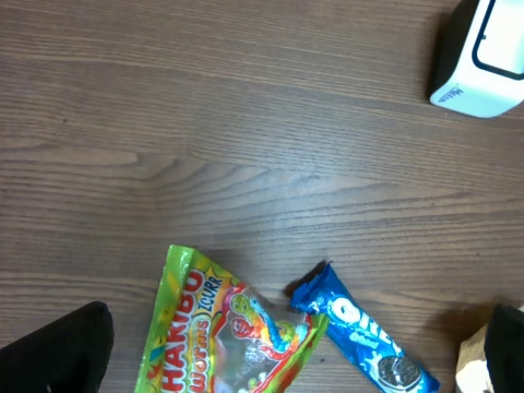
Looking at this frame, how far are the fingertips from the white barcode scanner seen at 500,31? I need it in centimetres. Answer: 37.7 cm away.
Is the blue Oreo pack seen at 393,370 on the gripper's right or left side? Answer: From what I can see, right.
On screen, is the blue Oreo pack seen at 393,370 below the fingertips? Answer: Yes.
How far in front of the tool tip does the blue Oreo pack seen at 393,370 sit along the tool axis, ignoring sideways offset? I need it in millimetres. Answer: 171 mm from the fingertips.
